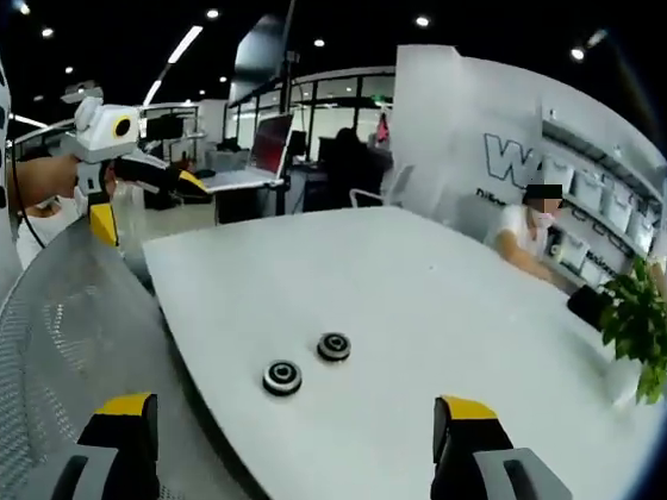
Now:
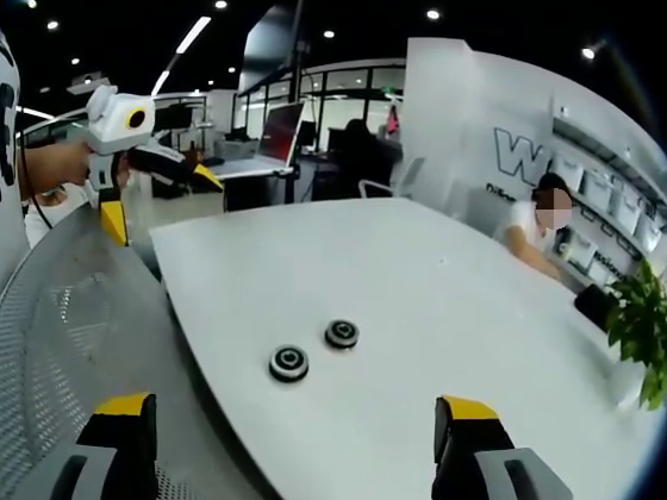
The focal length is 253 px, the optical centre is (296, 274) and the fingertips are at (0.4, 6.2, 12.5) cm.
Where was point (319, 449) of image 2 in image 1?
[314, 461]
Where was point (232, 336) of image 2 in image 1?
[225, 350]
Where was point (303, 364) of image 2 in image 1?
[296, 378]
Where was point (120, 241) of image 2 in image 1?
[110, 240]
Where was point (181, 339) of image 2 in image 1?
[175, 353]
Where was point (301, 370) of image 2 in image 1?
[294, 384]
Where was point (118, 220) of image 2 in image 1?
[107, 221]
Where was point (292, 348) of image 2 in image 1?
[285, 362]
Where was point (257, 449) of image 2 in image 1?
[252, 460]
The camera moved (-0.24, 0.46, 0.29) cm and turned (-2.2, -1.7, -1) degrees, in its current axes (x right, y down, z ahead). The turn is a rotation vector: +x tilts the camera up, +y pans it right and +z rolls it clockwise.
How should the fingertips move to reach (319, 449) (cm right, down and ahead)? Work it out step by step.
Same point in image 1: (314, 461)
Lens distortion: too large to triangulate
Depth ≈ 19.3 cm
Right of the camera ≈ 2.2 cm
Down from the camera ≈ 16.2 cm
Offset = (right, down, depth) - fingertips = (2.2, 16.2, 19.3) - (0.4, 6.2, 12.5) = (1.8, 10.0, 6.8) cm
Between the fingers? no
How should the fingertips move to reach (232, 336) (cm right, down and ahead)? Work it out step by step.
Same point in image 1: (225, 350)
Lens distortion: small
With the camera's turn undone = (225, 350) rotated by (2.2, 1.7, 1) degrees = (233, 338)
Parallax in y = 338 - 336 = 2 px, too small to triangulate
Depth ≈ 30.5 cm
Right of the camera ≈ -8.0 cm
Down from the camera ≈ 7.8 cm
Offset = (right, down, depth) - fingertips = (-8.0, 7.8, 30.5) - (0.4, 6.2, 12.5) = (-8.4, 1.6, 18.0) cm
Between the fingers? no
